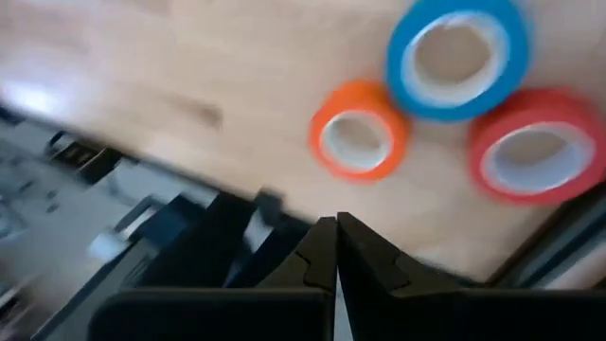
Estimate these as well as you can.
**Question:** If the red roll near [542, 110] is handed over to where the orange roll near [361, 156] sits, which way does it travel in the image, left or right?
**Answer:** left

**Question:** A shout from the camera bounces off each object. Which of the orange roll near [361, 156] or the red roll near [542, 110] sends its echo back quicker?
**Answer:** the red roll

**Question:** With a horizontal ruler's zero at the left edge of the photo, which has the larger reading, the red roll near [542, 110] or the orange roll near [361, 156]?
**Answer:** the red roll

